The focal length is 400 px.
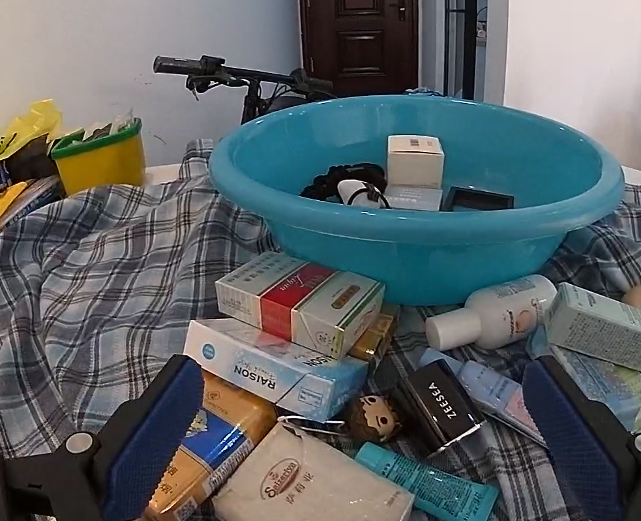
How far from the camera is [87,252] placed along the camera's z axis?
381 mm

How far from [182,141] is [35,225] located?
1.148m

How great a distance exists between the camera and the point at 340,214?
0.195 metres

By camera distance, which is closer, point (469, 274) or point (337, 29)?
point (469, 274)

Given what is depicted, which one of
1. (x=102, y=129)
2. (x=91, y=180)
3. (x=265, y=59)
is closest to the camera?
(x=91, y=180)

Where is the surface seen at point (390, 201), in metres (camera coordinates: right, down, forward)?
(0.067, -0.057, 0.380)

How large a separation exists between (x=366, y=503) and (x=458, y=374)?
3.60 inches

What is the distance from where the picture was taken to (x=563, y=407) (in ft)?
0.255

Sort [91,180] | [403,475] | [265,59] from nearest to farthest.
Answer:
1. [403,475]
2. [91,180]
3. [265,59]

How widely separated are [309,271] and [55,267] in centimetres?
28.1

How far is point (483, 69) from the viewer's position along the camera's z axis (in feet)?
6.970

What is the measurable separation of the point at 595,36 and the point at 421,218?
171.0 centimetres

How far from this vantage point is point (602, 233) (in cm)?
27.6

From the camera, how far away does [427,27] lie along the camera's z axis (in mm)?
3177

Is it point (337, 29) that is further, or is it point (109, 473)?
point (337, 29)

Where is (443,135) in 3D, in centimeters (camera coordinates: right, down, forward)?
(14.1, -14.5, 43.7)

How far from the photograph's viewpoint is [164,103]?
4.114 ft

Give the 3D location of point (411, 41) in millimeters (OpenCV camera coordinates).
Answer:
(894, -2248, 3600)

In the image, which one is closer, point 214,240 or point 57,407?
point 57,407

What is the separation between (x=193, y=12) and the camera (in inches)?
53.22

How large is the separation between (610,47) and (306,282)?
1784mm

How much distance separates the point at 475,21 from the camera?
6.633 ft

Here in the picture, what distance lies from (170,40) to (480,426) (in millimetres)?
1503
